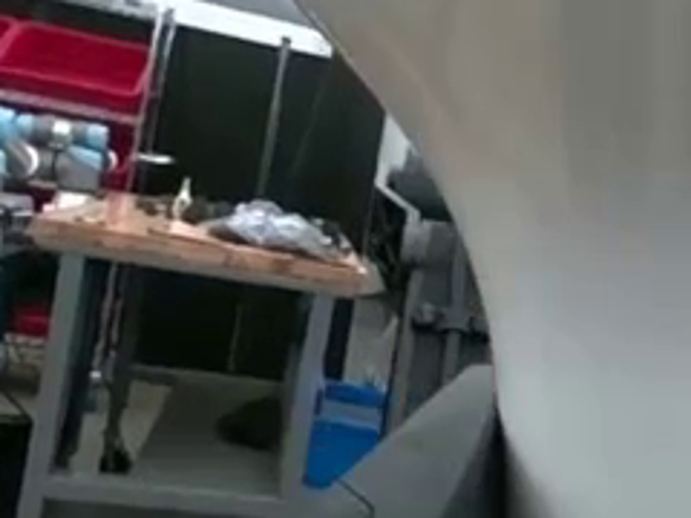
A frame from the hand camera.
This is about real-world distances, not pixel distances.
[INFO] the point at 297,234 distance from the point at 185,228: 25 cm.
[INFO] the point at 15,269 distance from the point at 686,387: 220 cm.
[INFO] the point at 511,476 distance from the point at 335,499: 2 cm.
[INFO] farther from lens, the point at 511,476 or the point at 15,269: The point at 15,269.
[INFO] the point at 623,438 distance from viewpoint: 8 cm.
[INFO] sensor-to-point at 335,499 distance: 7 cm.
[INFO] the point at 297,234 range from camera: 226 cm.
